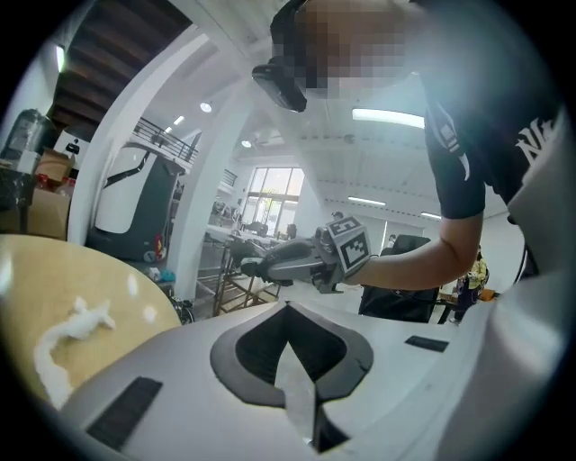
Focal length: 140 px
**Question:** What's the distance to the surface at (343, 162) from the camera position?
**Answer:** Maybe 288.3 centimetres.

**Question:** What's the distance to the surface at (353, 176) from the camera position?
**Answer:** Maybe 330.4 centimetres.

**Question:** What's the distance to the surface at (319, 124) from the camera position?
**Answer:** Maybe 197.1 centimetres.

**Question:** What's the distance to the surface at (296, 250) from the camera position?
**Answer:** Maybe 28.8 centimetres.

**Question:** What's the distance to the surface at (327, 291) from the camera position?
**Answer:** Maybe 26.5 centimetres.

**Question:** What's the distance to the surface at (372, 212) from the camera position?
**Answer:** Maybe 501.7 centimetres.

